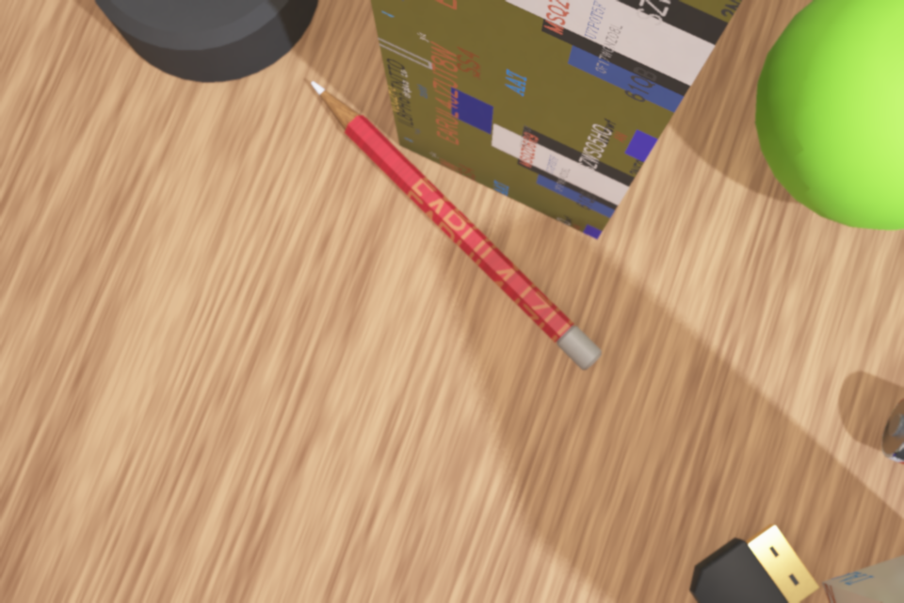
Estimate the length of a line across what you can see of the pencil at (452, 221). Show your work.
Actual size ~ 13.2 cm
Opposite edges: (312, 82), (594, 362)
Apparent size = sqrt((594 - 312)**2 + (362 - 82)**2) = 397 px
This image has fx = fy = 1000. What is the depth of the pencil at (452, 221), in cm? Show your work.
Distance = focal length * actual size / apparent size = 1000 * 13.2 / 397 = 33.2 cm
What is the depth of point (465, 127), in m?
0.285
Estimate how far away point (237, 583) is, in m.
0.315
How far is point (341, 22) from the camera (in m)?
0.344
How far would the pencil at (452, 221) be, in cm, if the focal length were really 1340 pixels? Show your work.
Distance = focal length * actual size / apparent size = 1340 * 13.2 / 397 = 44.6 cm
